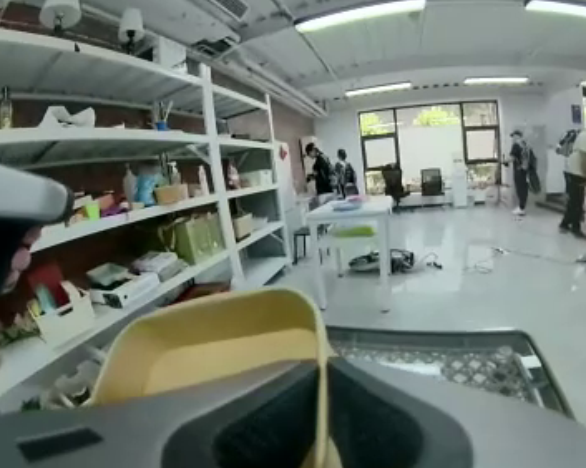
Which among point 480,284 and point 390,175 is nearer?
point 480,284

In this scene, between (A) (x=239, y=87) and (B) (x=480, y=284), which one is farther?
(A) (x=239, y=87)

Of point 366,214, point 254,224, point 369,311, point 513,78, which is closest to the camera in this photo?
point 366,214

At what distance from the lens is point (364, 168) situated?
5613mm

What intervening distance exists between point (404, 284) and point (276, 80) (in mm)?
3200

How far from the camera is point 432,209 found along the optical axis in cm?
515.6

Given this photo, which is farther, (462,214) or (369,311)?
(462,214)

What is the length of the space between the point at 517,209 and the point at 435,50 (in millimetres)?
3282

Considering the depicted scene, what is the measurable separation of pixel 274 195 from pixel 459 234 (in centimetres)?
272.6

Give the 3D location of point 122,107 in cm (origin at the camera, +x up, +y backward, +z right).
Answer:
(98.5, -167.9, -136.5)

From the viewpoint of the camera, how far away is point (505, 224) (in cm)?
321.5

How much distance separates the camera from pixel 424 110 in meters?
4.894

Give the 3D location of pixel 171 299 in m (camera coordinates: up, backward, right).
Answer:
(-0.528, -1.929, -0.991)

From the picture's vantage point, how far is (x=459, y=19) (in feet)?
6.924

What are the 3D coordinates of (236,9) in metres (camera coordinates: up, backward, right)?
(1.984, -1.774, -0.552)

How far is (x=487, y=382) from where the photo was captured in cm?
35.6

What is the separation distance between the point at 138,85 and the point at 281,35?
2147mm

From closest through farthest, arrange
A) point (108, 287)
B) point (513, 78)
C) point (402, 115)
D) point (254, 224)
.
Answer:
point (108, 287)
point (254, 224)
point (513, 78)
point (402, 115)

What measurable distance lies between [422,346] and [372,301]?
154.7 cm

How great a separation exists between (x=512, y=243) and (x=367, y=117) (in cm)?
415.3

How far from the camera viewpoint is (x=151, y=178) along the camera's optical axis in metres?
1.382

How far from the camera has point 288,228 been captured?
2.984 m

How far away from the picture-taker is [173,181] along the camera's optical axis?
5.247ft
